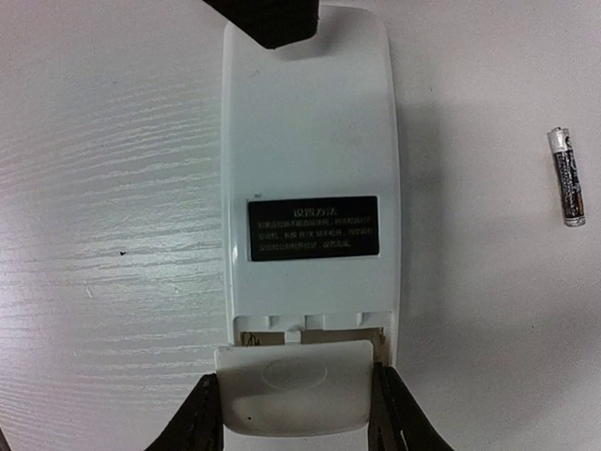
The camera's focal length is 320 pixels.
What's the depth to the battery located at (560, 141)?
A. 1 inch
B. 4 inches
C. 2 inches
D. 8 inches
=> B.
